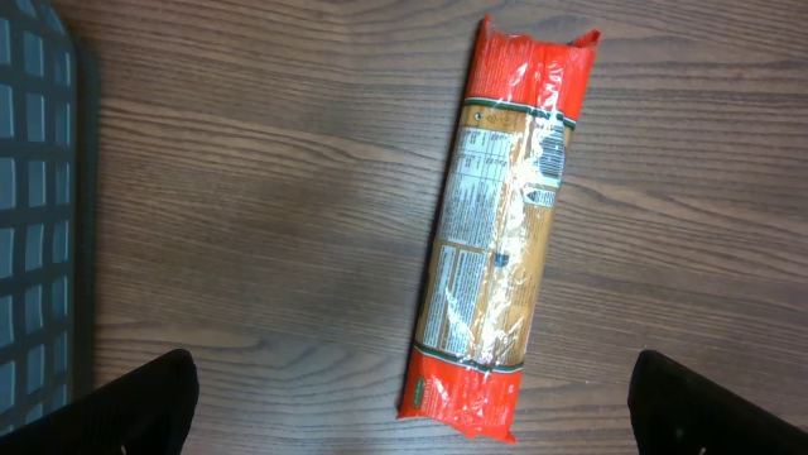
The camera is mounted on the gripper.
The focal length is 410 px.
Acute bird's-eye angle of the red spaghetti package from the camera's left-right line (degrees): 79
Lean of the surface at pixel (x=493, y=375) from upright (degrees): 82
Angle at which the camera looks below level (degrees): 84
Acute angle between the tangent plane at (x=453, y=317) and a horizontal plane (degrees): 19
